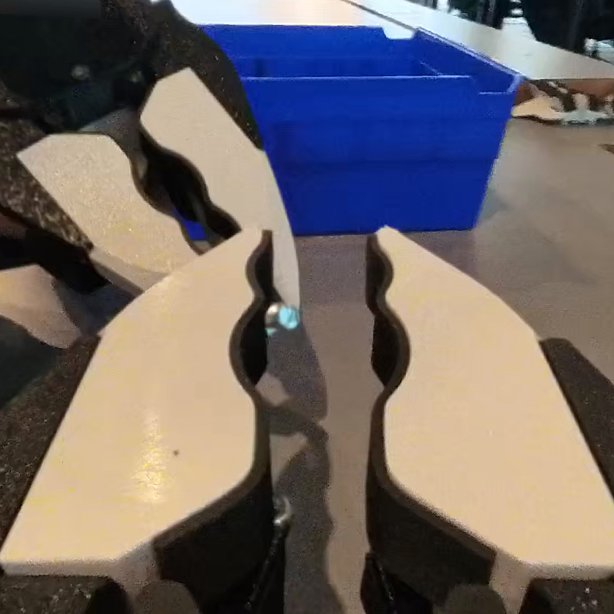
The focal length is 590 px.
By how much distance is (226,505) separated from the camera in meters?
0.069

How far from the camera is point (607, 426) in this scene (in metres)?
0.077

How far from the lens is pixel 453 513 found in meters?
0.067

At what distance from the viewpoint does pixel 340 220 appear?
37.9cm

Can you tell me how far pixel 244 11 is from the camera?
1.267 meters

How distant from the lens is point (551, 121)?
62.8 centimetres

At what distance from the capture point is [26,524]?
67 millimetres
